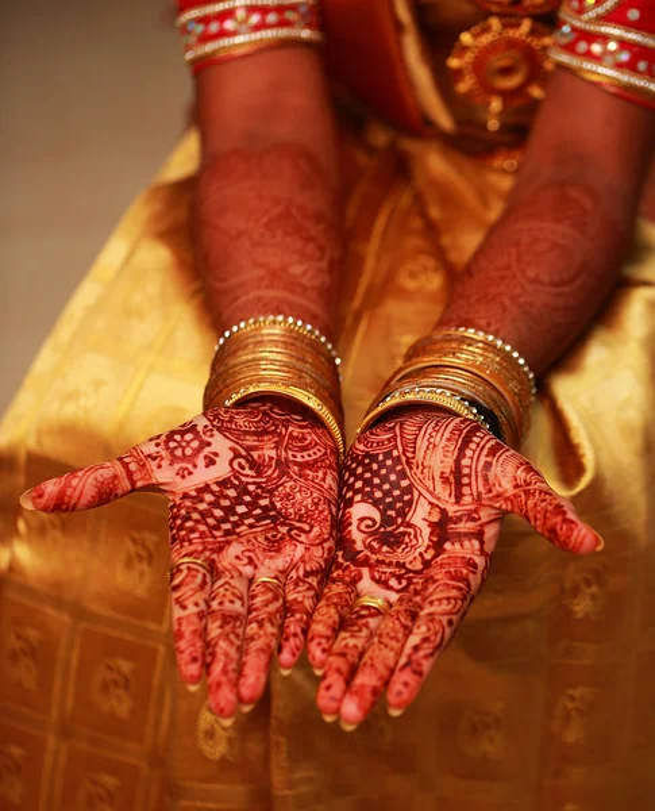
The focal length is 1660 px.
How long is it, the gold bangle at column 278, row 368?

About 63mm.

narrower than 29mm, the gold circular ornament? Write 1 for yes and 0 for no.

0

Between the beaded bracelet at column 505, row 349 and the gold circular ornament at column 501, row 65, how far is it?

About 204mm.

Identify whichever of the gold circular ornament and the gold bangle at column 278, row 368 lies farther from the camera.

The gold circular ornament.

